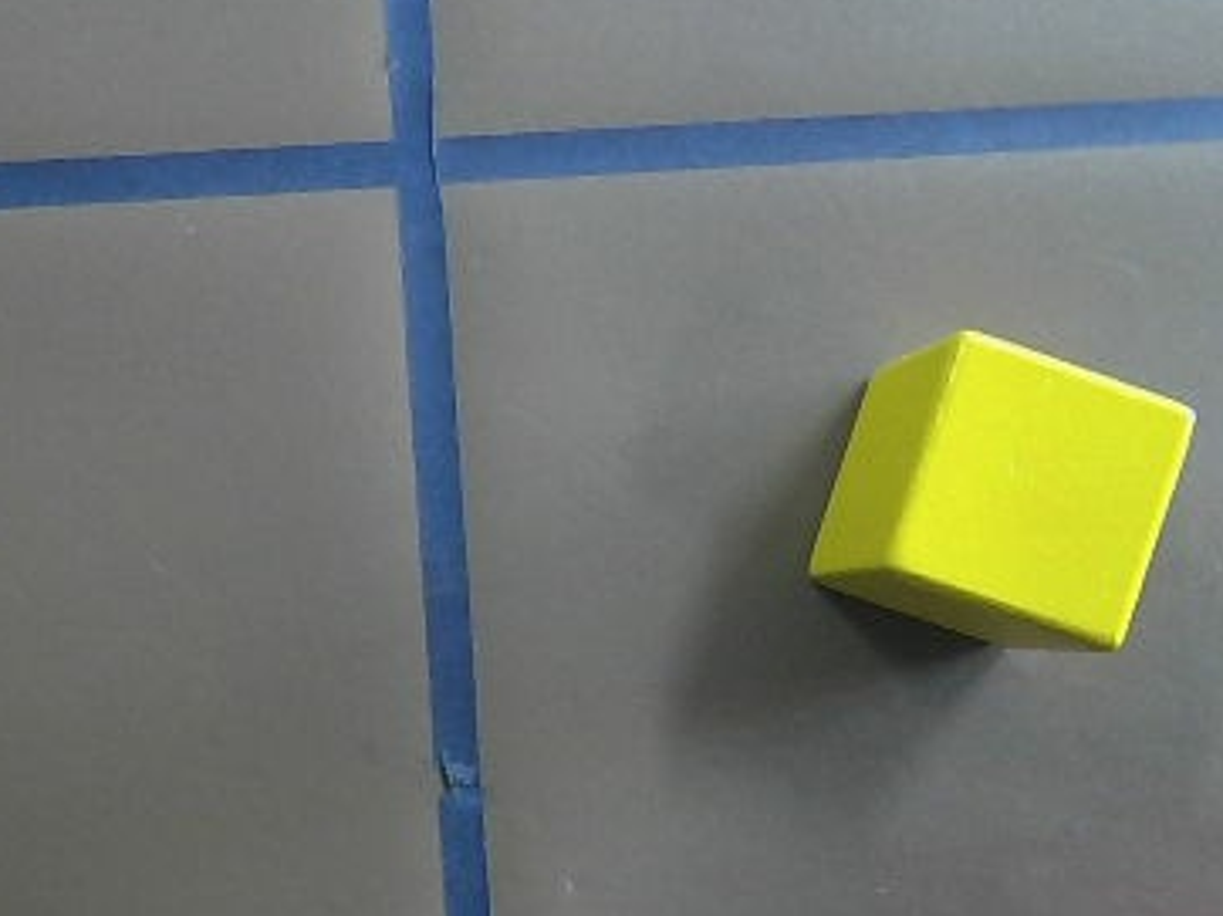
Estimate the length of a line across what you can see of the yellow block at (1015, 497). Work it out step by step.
True span ≈ 6.2 cm
Opposite edges: (852, 443), (1153, 543)
Apparent span = sqrt((1153 - 852)^2 + (543 - 443)^2) = 317 px
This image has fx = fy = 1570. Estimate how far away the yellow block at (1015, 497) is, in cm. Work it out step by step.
Depth = focal length * true span / apparent span = 1570 * 6.2 / 317 = 30.7 cm
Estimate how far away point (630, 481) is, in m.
0.34
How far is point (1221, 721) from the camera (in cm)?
35.1
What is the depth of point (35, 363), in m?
0.34
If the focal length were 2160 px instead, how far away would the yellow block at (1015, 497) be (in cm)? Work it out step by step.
Depth = focal length * true span / apparent span = 2160 * 6.2 / 317 = 42.2 cm
